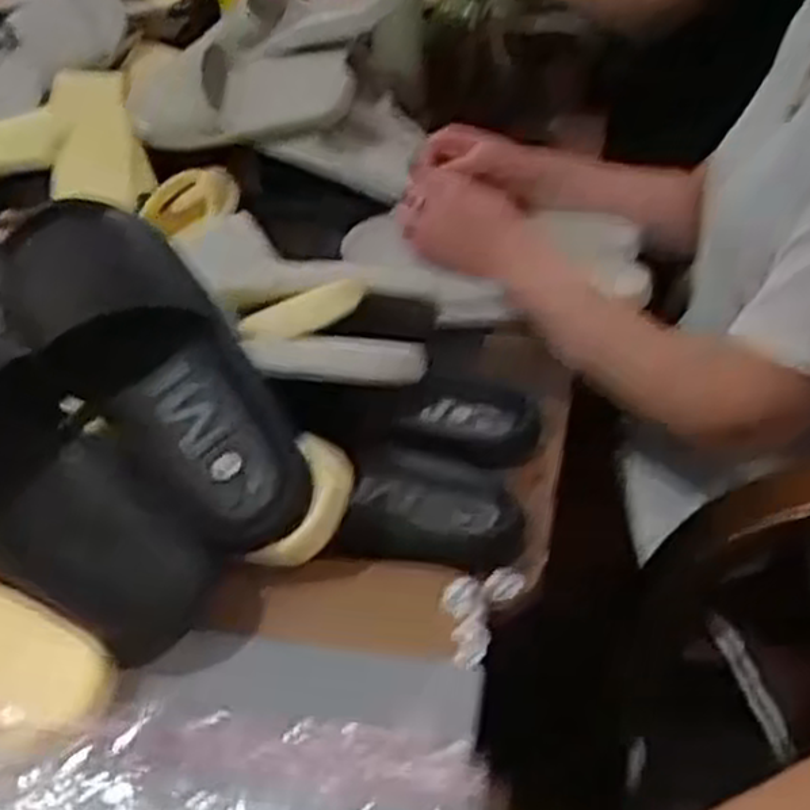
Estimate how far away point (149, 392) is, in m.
0.612
